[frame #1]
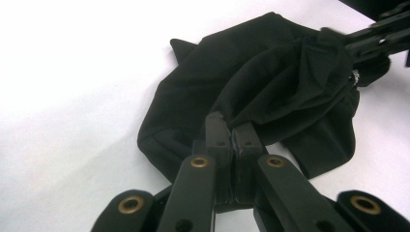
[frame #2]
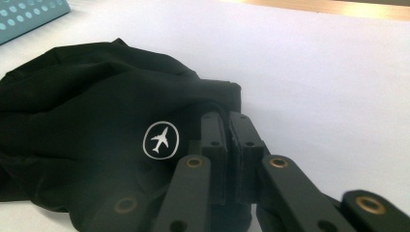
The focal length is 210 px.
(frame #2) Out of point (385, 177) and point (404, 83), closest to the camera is point (385, 177).
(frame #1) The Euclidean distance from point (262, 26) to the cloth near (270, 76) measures 4.0 inches.
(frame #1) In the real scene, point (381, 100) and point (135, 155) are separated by 12.5 inches, point to point.
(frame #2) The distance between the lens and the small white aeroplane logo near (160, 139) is 5.1 inches.
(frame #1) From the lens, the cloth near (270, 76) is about 6.9 inches away.
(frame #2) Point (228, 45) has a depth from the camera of 10.4 inches.
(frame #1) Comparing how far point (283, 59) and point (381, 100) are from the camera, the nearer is point (283, 59).
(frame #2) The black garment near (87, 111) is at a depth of 5.8 inches.
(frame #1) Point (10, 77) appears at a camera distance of 6.8 inches.
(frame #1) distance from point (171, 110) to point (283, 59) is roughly 4.2 inches
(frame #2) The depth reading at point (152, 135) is 5.2 inches.
